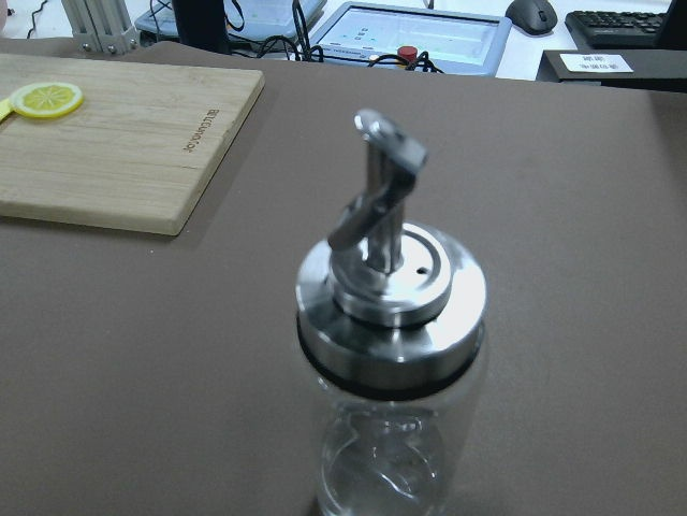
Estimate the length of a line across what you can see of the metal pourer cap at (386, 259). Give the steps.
Real span ~ 4.4 cm
Edges: (327, 238), (486, 296)
Apparent span = sqrt((486 - 327)**2 + (296 - 238)**2) = 169 px
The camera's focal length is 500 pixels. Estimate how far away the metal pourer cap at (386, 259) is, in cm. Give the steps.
Depth = focal length * real span / apparent span = 500 * 4.4 / 169 = 13.0 cm
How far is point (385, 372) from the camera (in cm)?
11.9
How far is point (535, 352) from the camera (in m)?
0.30
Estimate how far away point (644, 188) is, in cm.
41.1
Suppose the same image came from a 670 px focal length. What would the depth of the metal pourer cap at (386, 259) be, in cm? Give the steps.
Depth = focal length * real span / apparent span = 670 * 4.4 / 169 = 17.4 cm
